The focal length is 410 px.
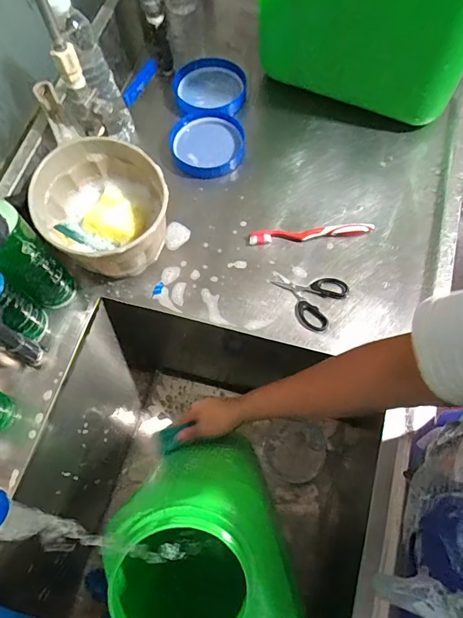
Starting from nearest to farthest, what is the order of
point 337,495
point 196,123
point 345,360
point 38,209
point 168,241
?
point 345,360
point 38,209
point 168,241
point 196,123
point 337,495

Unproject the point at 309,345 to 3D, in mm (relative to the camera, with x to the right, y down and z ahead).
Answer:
(108, 52, 564)

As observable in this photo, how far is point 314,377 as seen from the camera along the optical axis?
0.491 m

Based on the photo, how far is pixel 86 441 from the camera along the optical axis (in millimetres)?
665

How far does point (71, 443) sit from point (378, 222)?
0.589m

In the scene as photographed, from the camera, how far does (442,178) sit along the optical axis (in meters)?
0.665

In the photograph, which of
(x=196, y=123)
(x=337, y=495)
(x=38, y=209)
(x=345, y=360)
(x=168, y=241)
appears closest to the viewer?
(x=345, y=360)

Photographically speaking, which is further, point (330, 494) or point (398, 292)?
point (330, 494)

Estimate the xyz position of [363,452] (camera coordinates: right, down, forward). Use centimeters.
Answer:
(27.2, 29.8, 81.7)

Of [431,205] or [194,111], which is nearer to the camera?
[431,205]

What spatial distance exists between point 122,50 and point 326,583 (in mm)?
1009

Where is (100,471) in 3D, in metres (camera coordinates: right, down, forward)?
(-0.233, 0.293, 0.724)

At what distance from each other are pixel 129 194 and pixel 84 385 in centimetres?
45.3

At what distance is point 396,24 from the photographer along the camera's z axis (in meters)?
0.715

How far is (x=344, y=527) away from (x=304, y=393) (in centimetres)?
46.0

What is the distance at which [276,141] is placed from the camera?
715mm

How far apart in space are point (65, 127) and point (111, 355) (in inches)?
17.94

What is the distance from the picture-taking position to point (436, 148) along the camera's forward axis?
691 mm

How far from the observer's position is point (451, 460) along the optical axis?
288mm

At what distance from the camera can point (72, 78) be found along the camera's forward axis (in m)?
0.534

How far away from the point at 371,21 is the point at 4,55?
562mm

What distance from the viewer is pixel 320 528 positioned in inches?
30.67

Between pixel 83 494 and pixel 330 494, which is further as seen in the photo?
pixel 330 494
